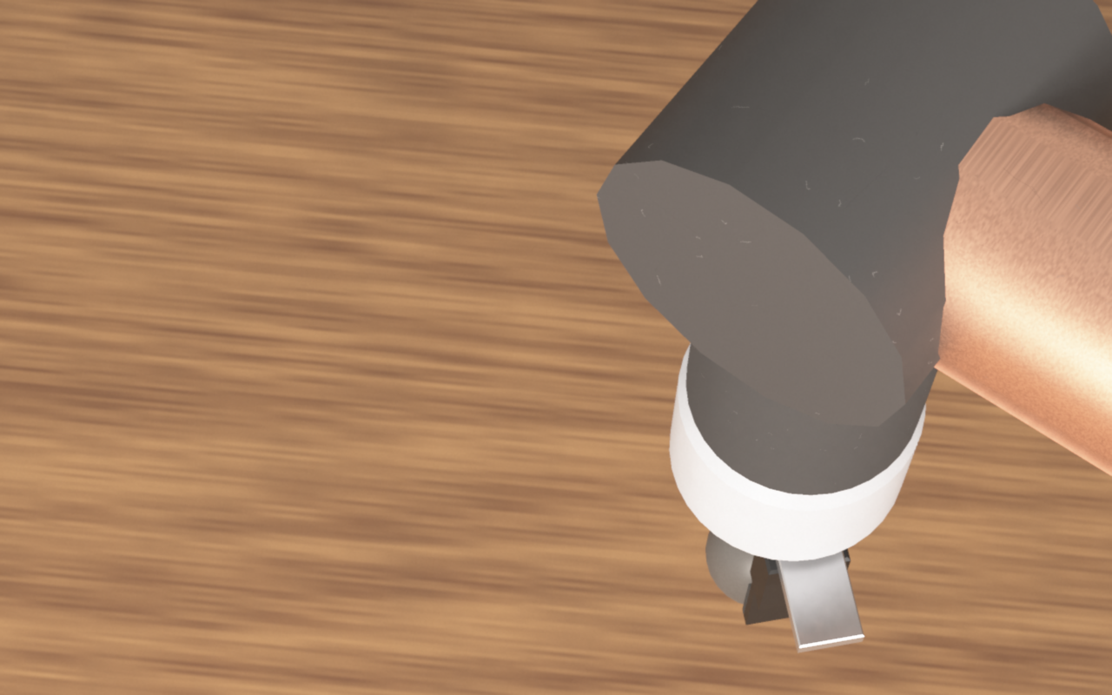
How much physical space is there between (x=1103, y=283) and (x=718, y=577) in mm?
332

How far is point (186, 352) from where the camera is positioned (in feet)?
3.584

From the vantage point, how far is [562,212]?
112.5 cm

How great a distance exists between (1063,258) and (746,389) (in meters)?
0.140

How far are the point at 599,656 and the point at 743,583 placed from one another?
0.151 meters

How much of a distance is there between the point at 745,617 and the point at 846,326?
303mm

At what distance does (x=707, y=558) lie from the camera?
911 mm

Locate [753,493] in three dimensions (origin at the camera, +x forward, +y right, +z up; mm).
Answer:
(774, 60, -44)

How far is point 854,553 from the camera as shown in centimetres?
105.7

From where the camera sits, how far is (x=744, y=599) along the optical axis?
895mm

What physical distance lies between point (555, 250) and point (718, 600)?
17.5 cm

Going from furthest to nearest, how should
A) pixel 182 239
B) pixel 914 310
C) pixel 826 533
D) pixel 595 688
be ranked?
pixel 182 239
pixel 595 688
pixel 826 533
pixel 914 310

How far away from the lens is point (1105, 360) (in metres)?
0.597

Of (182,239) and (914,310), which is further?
(182,239)

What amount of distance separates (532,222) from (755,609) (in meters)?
0.287

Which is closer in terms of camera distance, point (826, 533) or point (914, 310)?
point (914, 310)

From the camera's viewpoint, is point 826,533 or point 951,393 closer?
point 826,533

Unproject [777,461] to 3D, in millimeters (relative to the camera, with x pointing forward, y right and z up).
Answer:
(749, 65, -34)

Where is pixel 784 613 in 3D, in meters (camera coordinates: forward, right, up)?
(0.899, 0.081, -0.094)

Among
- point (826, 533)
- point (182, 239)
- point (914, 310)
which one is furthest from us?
point (182, 239)

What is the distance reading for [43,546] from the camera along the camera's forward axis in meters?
1.053

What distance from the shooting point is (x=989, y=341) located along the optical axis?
61.2cm

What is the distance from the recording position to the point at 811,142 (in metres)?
0.603
